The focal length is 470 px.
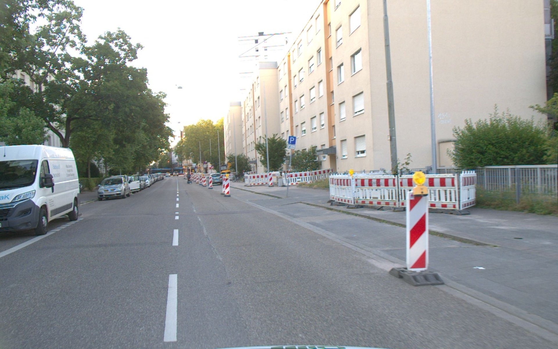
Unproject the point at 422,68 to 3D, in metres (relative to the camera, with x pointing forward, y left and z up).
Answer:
(30.21, -8.95, 6.35)

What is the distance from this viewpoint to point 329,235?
443 inches

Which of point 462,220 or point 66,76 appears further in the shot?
point 66,76

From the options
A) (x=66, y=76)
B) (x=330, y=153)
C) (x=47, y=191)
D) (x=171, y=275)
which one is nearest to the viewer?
(x=171, y=275)

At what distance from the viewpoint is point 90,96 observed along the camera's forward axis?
32661mm

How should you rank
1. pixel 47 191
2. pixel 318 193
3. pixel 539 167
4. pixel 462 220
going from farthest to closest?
pixel 318 193
pixel 539 167
pixel 47 191
pixel 462 220

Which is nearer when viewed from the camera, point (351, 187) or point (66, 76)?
point (351, 187)

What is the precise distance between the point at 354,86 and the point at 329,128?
7.79 meters

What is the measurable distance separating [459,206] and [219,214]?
336 inches

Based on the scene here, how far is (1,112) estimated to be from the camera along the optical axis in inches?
795

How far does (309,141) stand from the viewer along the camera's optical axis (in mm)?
48467

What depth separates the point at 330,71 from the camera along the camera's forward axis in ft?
133

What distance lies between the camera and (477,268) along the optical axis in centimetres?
701

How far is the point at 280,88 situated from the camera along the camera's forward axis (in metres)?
65.1

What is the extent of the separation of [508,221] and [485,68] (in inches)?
881

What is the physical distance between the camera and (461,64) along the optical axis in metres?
30.7

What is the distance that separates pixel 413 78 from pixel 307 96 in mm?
19162

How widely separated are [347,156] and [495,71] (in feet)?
37.8

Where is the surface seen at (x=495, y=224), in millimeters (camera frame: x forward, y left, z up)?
(11076, -4992, -1184)

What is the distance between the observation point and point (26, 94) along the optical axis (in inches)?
1386

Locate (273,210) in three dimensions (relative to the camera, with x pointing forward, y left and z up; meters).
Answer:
(18.77, 0.42, -1.48)

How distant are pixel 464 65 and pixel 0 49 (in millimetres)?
27295

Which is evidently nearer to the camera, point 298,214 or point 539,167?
point 539,167
